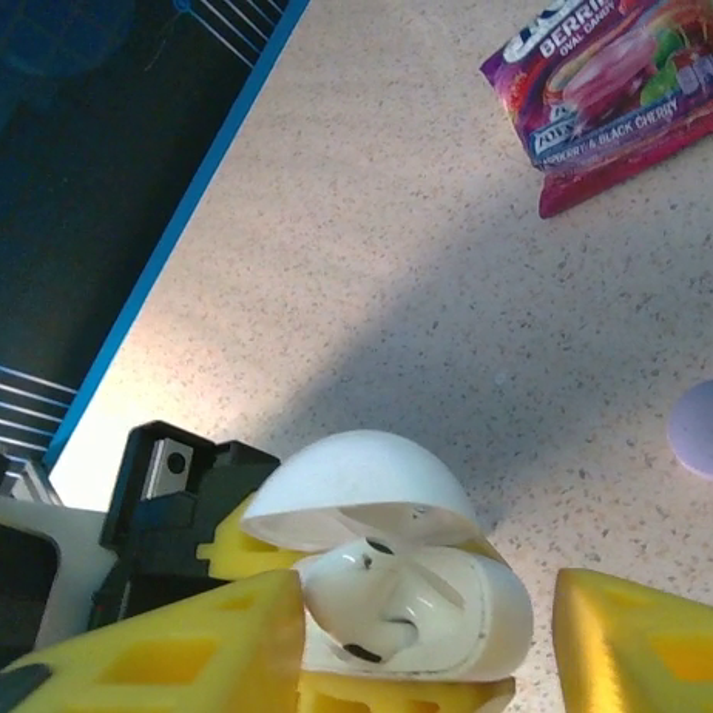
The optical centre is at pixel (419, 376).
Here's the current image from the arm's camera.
Input: Quick one: the purple snack packet relative to the gripper fingertips, in m, axes x right, y up, z forward?
Output: (0.103, 0.178, 0.211)
